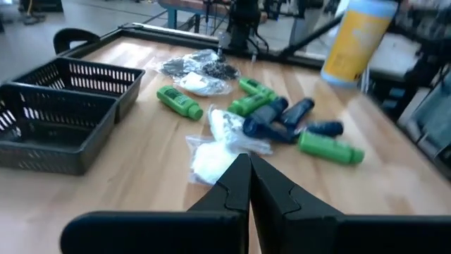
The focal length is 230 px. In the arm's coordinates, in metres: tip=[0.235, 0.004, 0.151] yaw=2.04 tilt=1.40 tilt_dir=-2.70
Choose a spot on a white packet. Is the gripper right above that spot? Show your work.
White packet: at (226, 122)
Where the gripper would land: below the image
Gap right in the image ≈ 0.004 m
Gap up in the image ≈ 0.225 m
Image right, in the arm's axes = (cos(yaw), sin(yaw)) = (cos(2.04), sin(2.04)) = (-0.452, 0.892)
Image up, in the arm's axes = (-sin(yaw), cos(yaw)) = (-0.892, -0.452)
Move = gap right × image right + gap up × image up = 0.004 × (-0.452, 0.892) + 0.225 × (-0.892, -0.452) = (-0.203, -0.098) m
Goal = tip + move = (0.235, 0.004) + (-0.203, -0.098) = (0.032, -0.094) m
Distance to move = √((-0.203)² + (-0.098)²) = 0.225 m
Lined up (within 0.02 m)? 0.225 ≥ 0.02, so no
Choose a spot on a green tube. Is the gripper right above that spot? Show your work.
Green tube: at (184, 105)
Where the gripper would land: below the image
Gap right in the image ≈ -0.070 m
Gap up in the image ≈ 0.281 m
Image right, in the arm's axes = (cos(yaw), sin(yaw)) = (cos(2.04), sin(2.04)) = (-0.452, 0.892)
Image up, in the arm's axes = (-sin(yaw), cos(yaw)) = (-0.892, -0.452)
Move = gap right × image right + gap up × image up = -0.070 × (-0.452, 0.892) + 0.281 × (-0.892, -0.452) = (-0.219, -0.189) m
Goal = tip + move = (0.235, 0.004) + (-0.219, -0.189) = (0.016, -0.185) m
Distance to move = √((-0.219)² + (-0.189)²) = 0.289 m
Lined up (within 0.02 m)? 0.289 ≥ 0.02, so no
